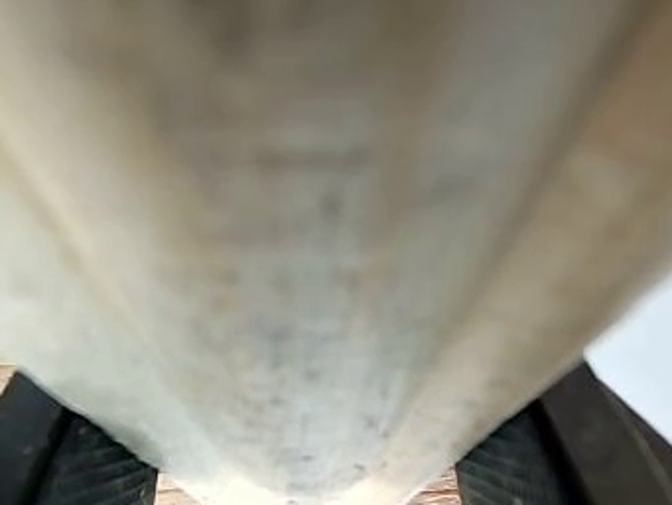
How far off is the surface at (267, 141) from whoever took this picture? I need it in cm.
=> 3.9
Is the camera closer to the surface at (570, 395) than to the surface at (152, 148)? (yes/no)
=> no
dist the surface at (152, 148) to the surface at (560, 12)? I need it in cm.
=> 2.6
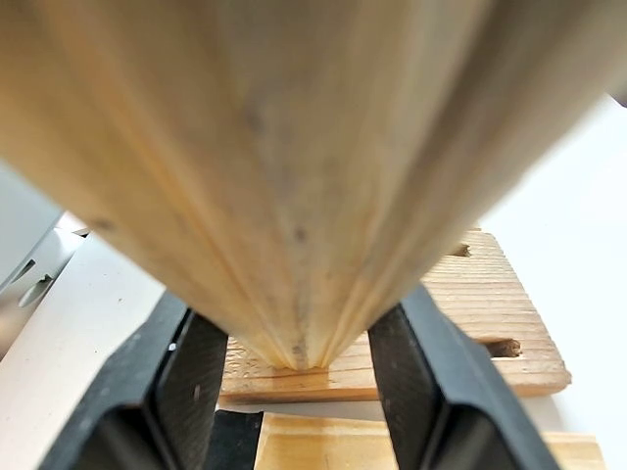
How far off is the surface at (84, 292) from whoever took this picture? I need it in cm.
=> 20.8
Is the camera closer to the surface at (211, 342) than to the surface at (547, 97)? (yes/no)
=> no
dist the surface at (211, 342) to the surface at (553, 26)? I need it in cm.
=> 8.1
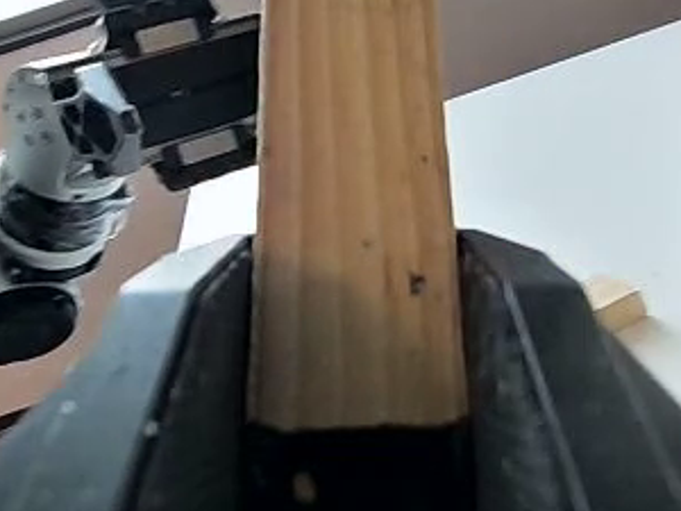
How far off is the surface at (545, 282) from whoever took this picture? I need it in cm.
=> 7.6
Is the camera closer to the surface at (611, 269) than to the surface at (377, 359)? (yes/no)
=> no
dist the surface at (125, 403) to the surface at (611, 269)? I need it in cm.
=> 43.2
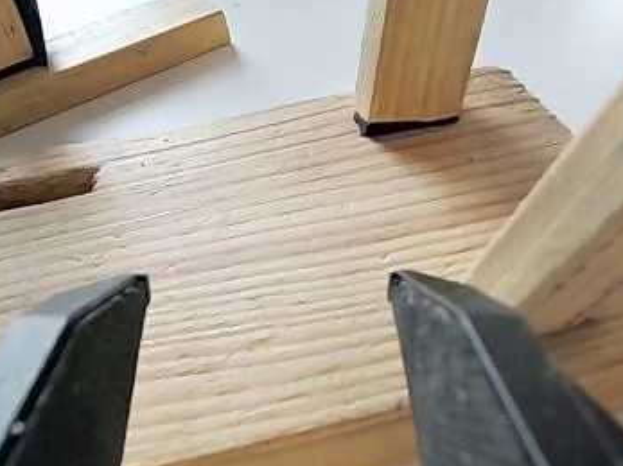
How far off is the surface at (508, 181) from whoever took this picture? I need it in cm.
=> 17.2
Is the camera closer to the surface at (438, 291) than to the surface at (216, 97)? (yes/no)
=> yes
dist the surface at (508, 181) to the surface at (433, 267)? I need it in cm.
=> 4.4
